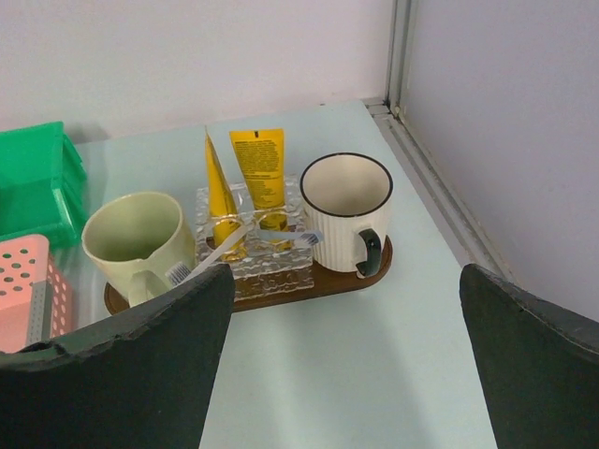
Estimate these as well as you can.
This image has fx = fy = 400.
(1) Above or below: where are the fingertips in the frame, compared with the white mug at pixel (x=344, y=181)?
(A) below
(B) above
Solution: A
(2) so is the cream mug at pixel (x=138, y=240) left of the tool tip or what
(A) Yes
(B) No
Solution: A
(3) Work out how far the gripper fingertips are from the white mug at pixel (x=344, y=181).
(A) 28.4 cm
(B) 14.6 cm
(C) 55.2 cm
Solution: A
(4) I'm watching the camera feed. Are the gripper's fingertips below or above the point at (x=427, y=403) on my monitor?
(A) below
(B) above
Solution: B
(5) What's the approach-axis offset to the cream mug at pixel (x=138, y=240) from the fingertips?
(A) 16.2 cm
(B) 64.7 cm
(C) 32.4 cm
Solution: A
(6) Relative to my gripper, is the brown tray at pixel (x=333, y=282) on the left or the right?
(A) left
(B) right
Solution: A
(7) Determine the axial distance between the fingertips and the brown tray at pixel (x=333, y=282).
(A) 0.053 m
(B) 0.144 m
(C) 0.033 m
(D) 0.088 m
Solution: B
